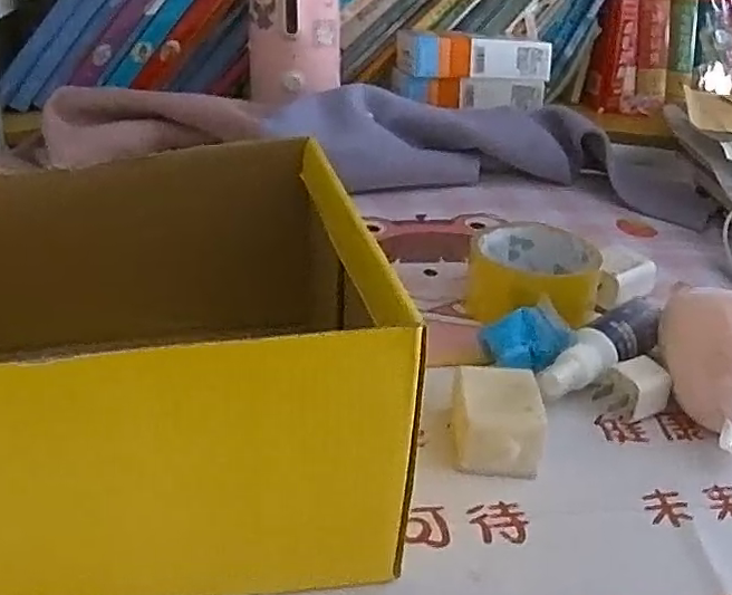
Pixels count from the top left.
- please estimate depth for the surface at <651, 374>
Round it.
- about 43 cm
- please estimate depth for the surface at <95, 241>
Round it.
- about 43 cm
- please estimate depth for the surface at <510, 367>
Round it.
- about 45 cm
